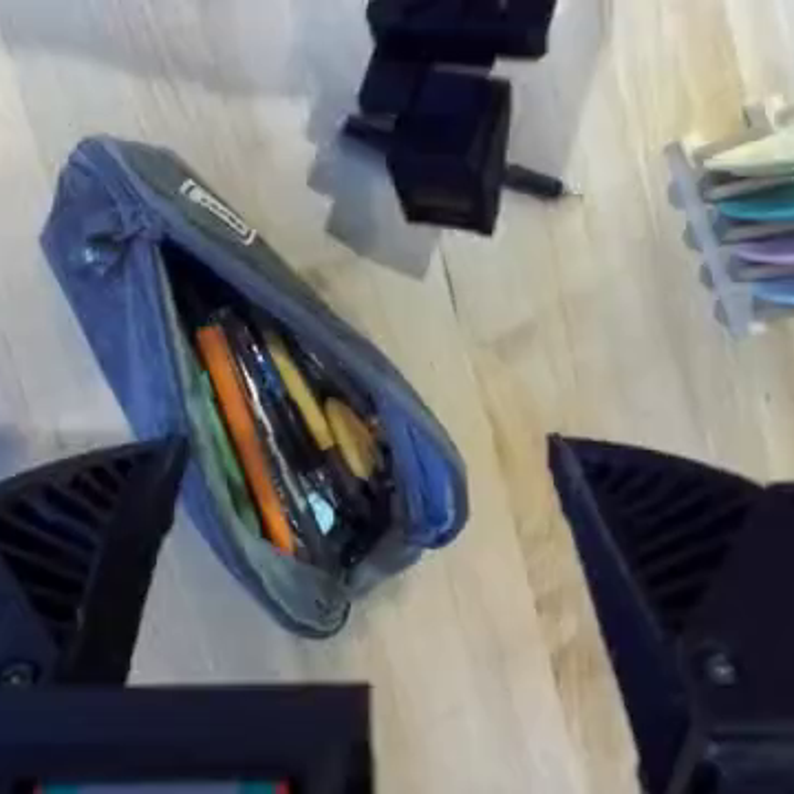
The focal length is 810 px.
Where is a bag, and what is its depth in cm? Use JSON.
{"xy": [146, 234], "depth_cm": 29.5}
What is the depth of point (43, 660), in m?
0.11
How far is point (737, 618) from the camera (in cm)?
11.9
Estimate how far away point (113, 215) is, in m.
0.30
